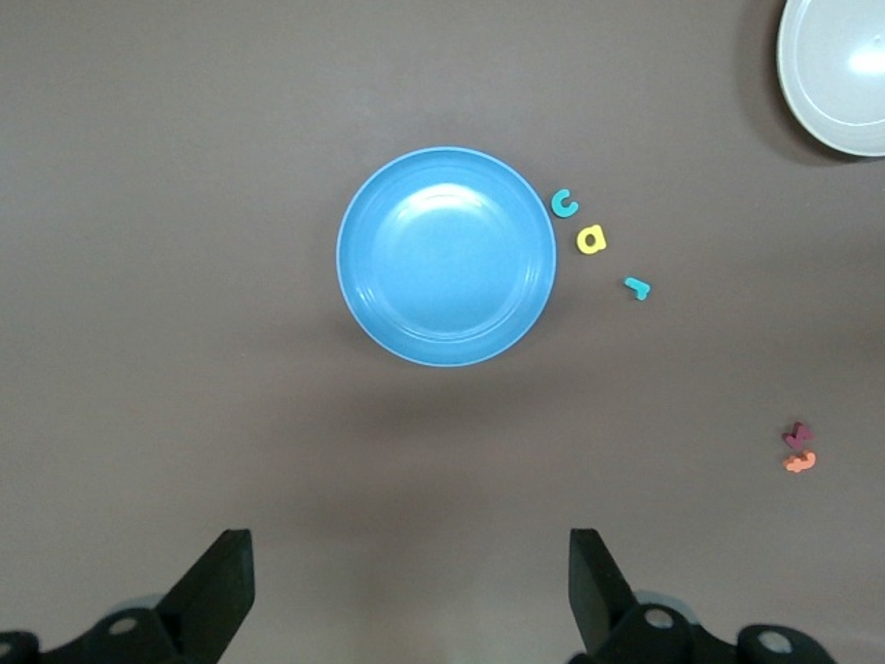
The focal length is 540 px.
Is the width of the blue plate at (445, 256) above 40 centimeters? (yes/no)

no

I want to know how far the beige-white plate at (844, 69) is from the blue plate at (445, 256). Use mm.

393 millimeters

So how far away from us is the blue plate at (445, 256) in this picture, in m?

0.501 meters

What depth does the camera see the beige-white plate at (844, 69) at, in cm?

47.6 centimeters

